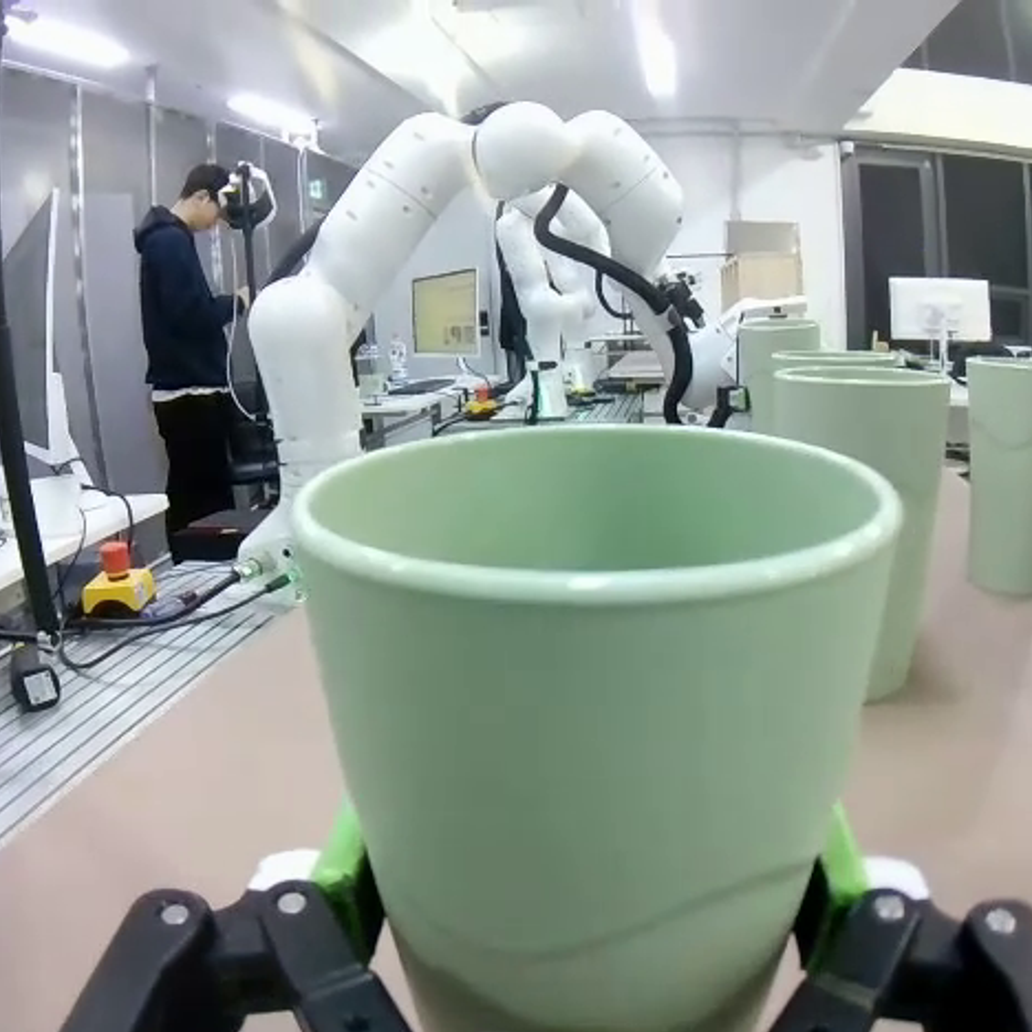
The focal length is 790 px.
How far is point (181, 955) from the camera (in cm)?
8.1
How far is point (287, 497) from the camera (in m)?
0.954
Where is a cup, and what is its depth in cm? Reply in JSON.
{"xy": [596, 821], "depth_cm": 7.2}
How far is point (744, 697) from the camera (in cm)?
6.9
